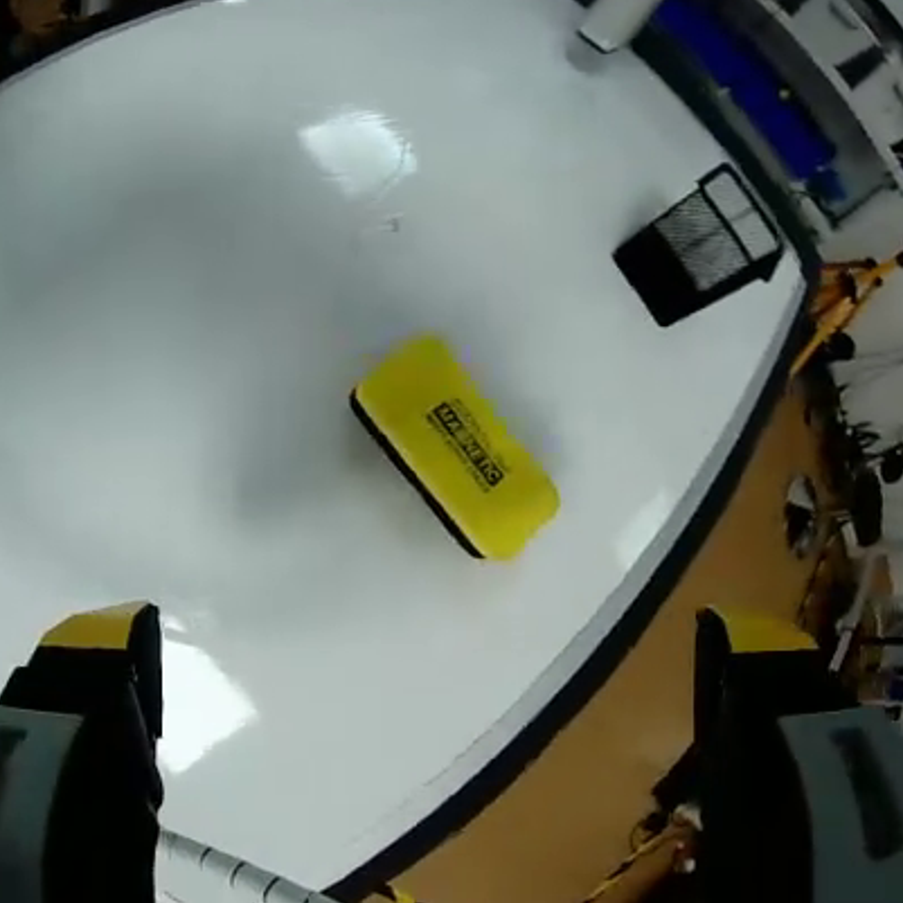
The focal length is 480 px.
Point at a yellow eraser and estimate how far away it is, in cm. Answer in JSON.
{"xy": [419, 399], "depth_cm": 21.7}
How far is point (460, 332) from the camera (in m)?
0.26
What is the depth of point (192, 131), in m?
0.24
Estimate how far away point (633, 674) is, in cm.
37.4
